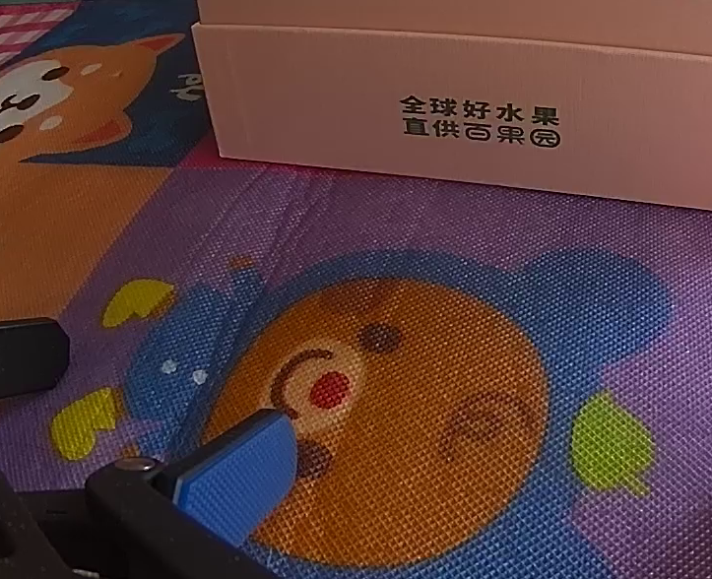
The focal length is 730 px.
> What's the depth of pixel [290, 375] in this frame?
Pixel [290, 375] sits about 0.182 meters away.
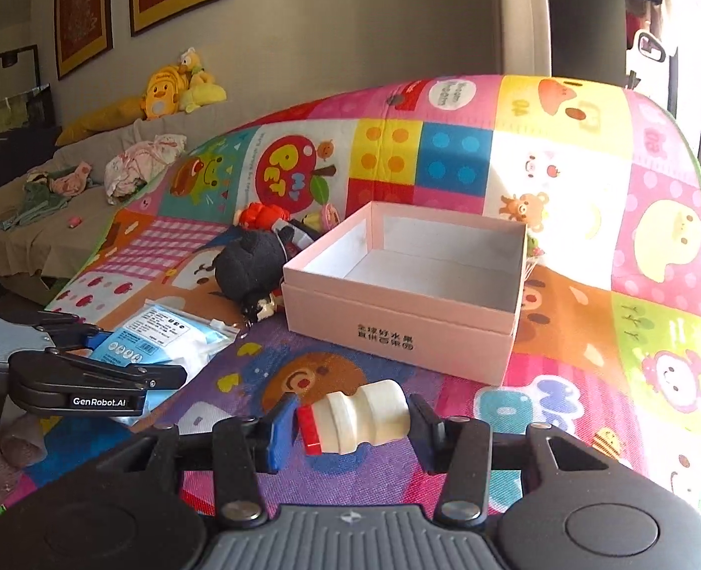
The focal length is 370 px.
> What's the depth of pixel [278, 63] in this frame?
Pixel [278, 63] sits about 1.290 meters away.
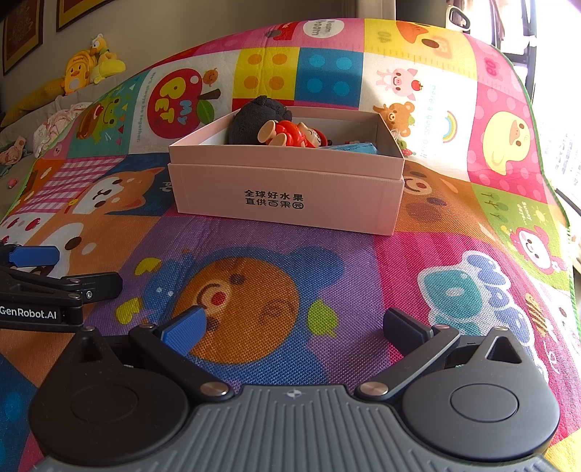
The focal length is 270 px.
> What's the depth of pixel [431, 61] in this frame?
Pixel [431, 61] sits about 0.321 meters away.
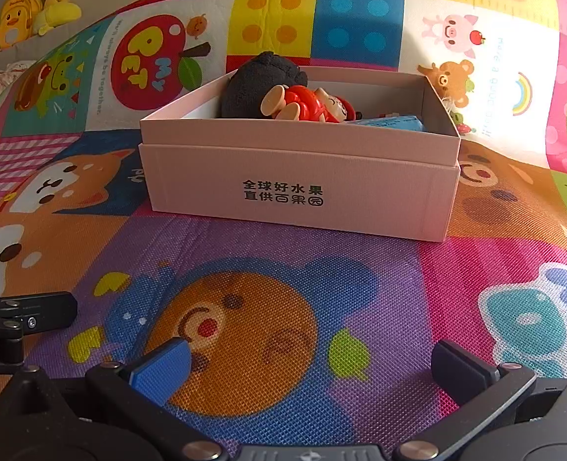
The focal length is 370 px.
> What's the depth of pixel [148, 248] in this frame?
Pixel [148, 248] sits about 0.222 meters away.
